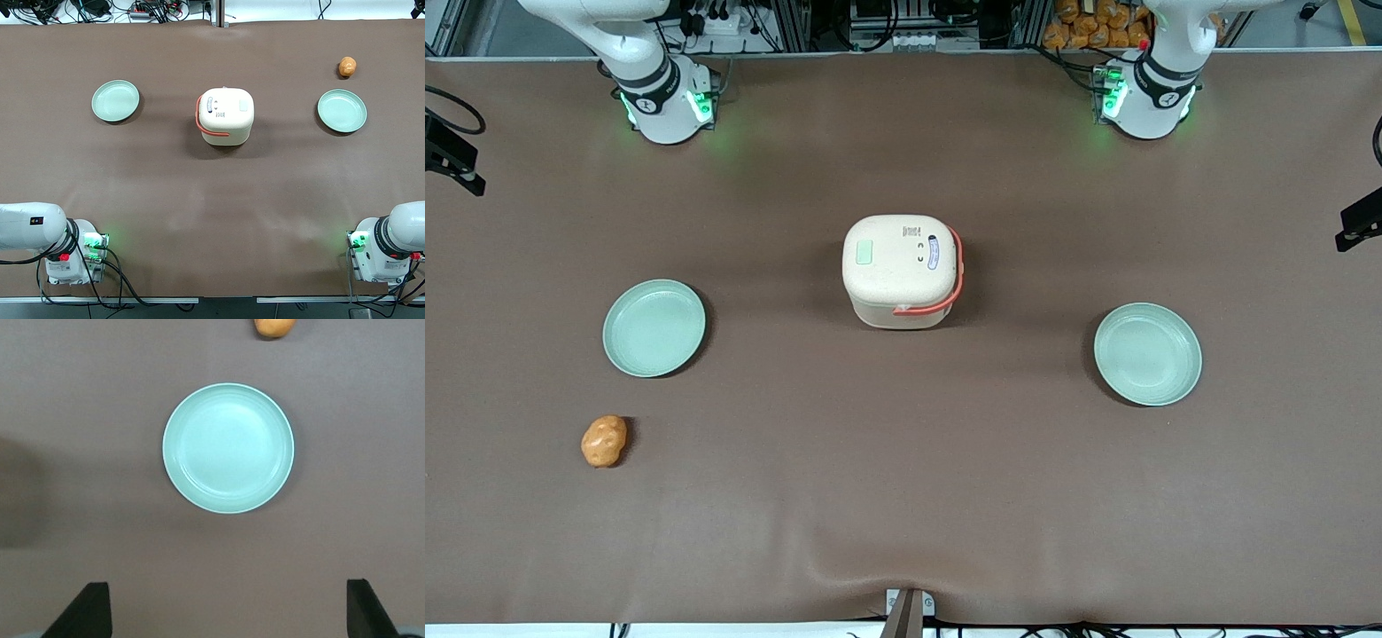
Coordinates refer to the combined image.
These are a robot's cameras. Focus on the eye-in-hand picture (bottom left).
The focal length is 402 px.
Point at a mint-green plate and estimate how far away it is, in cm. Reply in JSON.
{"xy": [228, 448], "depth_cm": 61.9}
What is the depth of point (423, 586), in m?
0.64
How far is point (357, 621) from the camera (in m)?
0.12
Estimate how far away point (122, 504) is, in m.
0.64
